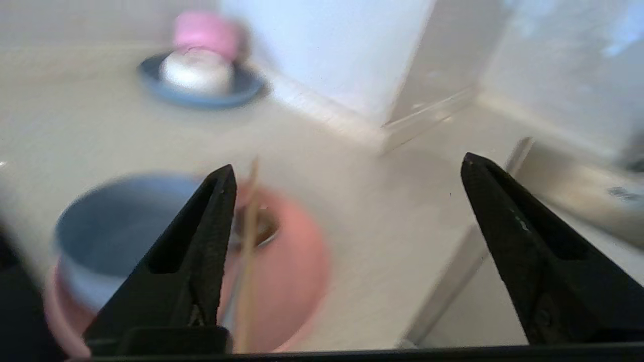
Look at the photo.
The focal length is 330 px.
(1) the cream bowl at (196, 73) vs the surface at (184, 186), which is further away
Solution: The cream bowl at (196, 73).
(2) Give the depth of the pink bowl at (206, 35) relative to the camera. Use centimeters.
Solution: 54.7 centimeters.
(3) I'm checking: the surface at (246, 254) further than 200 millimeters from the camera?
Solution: Yes.
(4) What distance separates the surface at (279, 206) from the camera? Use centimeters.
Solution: 31.9 centimeters.
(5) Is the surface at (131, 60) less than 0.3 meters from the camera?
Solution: No.
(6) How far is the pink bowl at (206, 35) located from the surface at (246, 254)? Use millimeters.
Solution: 432 millimeters.
